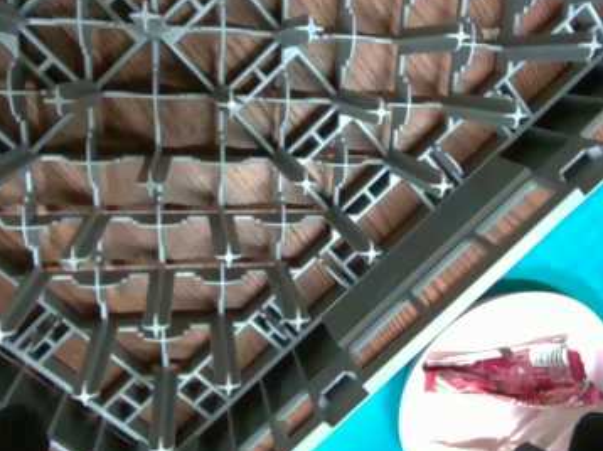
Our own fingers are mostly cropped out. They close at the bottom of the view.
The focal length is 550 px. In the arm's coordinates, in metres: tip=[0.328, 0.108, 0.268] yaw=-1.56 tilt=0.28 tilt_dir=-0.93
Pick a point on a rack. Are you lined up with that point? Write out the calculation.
Rack: pixel (191, 155)
Where the gripper would land: (212, 171)
Offset right in the picture ≈ -0.013 m
Offset up in the picture ≈ 0.011 m
Picture right, in the arm's axes = (cos(yaw), sin(yaw)) = (cos(-1.56), sin(-1.56)) = (0.011, -1.000)
Picture up, in the arm's axes = (-sin(yaw), cos(yaw)) = (1.000, 0.011)
Move = offset right × picture right + offset up × picture up = -0.013 × (0.011, -1.000) + 0.011 × (1.000, 0.011) = (0.011, 0.013) m
New position = tip + move = (0.328, 0.108) + (0.011, 0.013) = (0.339, 0.121) m
Length of the move = √(0.011² + 0.013²) = 0.017 m
Lined up (within 0.02 m)? 0.017 < 0.02, so yes
